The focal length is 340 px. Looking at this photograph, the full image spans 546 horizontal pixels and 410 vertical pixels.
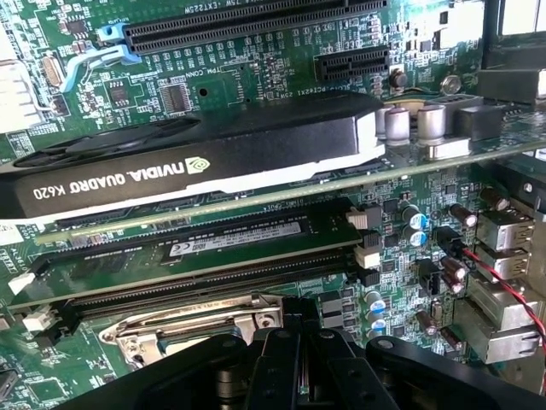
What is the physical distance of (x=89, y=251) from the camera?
0.481 ft

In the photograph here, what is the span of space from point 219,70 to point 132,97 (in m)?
0.035

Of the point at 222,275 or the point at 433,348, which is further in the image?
the point at 433,348

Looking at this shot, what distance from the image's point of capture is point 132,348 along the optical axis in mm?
170

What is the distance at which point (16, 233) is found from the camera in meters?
0.145

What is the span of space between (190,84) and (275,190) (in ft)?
0.254

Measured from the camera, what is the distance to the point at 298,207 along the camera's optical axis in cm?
15.1

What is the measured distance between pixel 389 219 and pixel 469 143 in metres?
0.084

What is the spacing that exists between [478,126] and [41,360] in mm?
220

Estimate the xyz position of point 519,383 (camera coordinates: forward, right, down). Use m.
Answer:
(0.180, 0.133, 0.094)

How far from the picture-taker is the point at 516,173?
15.1 cm

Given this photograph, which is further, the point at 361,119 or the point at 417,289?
the point at 417,289

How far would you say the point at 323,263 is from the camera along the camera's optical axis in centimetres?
16.1

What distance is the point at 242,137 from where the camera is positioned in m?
0.067

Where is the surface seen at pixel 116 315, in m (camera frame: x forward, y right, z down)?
(0.168, -0.079, 0.054)

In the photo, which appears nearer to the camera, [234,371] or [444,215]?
[234,371]

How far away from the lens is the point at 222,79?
0.127m
